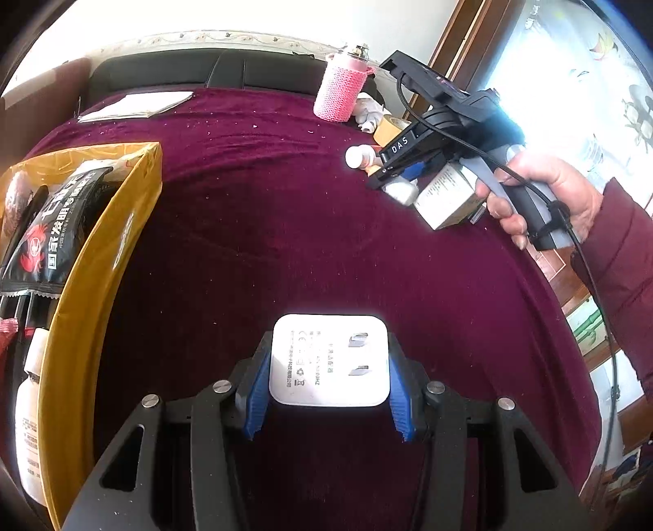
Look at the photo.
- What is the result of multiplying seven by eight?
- Fifty-six.
- Now find how far the point at (124,223) is from the white glossy square plug adapter at (328,360). Give it in cm.
- approx. 13.5 centimetres
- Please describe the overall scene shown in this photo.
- A gripper holds a white object above a surface covered with dark purple cloth. A yellow container filled with assorted items stands on the left, while several small items, including a pink bottle, are gathered toward the back. On the right, a person's hand grips a dark handheld device with a cable.
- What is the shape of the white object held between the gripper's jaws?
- A square with rounded corners.
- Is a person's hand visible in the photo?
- Yes, on the right.
